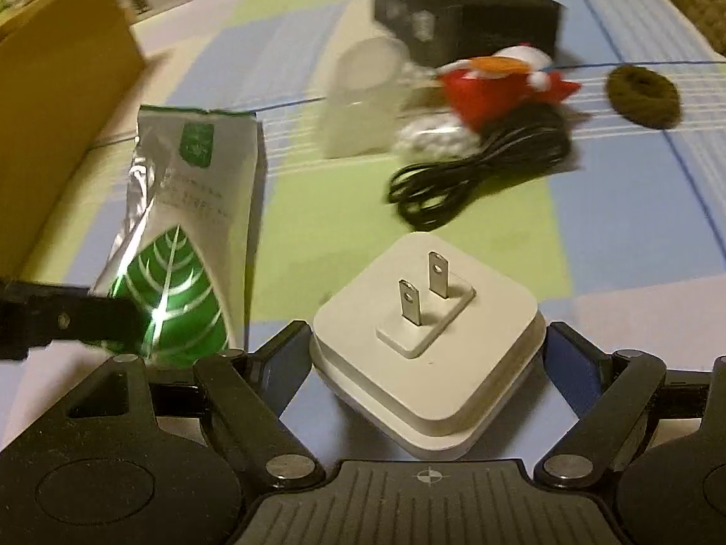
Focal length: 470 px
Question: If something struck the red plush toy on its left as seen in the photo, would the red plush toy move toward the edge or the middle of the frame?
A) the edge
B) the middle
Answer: A) the edge

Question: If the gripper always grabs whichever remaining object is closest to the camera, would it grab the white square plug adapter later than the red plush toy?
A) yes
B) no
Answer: B) no

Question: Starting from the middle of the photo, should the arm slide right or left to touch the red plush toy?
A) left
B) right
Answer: B) right

